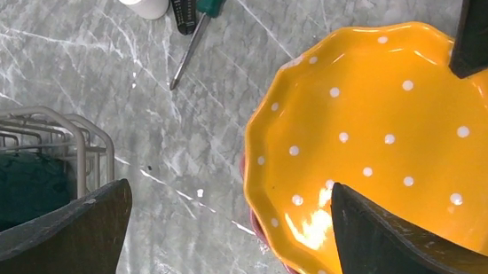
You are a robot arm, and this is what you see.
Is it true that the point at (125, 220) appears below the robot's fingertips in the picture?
Yes
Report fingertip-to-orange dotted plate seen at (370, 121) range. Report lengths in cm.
Approx. 16.4 cm
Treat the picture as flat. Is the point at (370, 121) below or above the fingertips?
Above
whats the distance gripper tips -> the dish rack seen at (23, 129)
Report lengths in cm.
Approx. 32.9 cm
